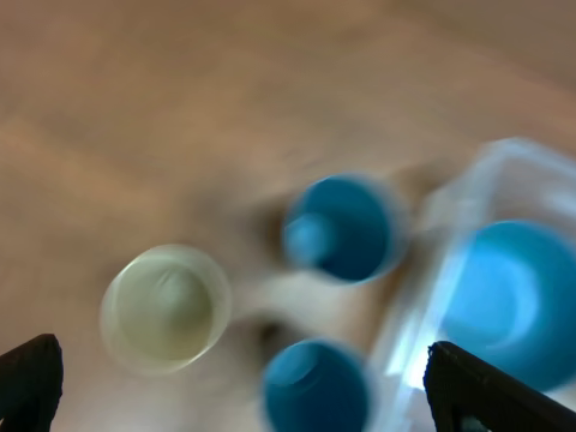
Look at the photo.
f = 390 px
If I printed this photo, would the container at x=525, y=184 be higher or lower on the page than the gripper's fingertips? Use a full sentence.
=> The container at x=525, y=184 is higher in the photo.
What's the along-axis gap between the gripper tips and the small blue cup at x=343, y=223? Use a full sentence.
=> In the pointing direction, the distance still to close between the jaws and the small blue cup at x=343, y=223 is 315 mm.
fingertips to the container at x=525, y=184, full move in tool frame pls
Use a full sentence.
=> Using the gripper's own axes, the move from the fingertips to the container at x=525, y=184 is 285 mm right, 72 mm down and 303 mm forward.
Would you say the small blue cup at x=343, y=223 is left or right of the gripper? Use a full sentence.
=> The small blue cup at x=343, y=223 lies to the gripper's right.
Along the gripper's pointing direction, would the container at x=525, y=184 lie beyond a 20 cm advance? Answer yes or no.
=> yes
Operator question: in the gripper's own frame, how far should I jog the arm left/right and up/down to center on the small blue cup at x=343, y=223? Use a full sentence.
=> The alignment correction needed for the small blue cup at x=343, y=223 in the gripper's own frame is 106 mm right and 124 mm down.
